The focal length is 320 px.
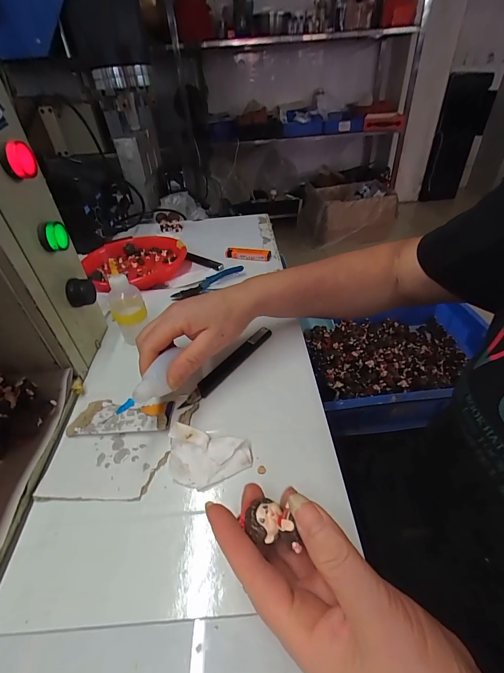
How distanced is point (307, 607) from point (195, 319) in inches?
8.85

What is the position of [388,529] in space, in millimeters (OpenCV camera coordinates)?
(121, 171, 288)

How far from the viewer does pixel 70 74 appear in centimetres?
64.9

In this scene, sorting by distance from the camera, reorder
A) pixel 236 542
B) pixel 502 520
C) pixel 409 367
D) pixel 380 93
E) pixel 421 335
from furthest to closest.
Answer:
pixel 380 93, pixel 421 335, pixel 409 367, pixel 502 520, pixel 236 542

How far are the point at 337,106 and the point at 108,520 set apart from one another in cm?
232.1

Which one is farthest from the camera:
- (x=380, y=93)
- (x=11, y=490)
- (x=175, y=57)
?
(x=380, y=93)

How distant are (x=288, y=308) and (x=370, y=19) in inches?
84.50

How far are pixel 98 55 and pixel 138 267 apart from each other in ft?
1.312

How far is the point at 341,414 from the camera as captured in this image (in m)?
0.683

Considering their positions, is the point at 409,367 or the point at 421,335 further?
the point at 421,335

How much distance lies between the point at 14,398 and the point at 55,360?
49mm

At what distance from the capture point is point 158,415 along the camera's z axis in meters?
0.310

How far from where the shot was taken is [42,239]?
0.999ft

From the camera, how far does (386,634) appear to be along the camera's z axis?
145 millimetres

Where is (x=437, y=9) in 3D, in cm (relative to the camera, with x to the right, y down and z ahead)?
(104.2, -183.2, 182.1)

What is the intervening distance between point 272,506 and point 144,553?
0.112m

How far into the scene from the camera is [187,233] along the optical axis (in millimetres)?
699

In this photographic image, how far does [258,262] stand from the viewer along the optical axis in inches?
22.08

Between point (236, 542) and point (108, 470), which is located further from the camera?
point (108, 470)

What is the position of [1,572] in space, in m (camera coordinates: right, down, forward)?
(-0.176, 0.166, 0.228)

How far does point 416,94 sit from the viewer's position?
2012mm

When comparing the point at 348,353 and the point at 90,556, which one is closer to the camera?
the point at 90,556

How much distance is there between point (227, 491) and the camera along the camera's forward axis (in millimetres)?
264
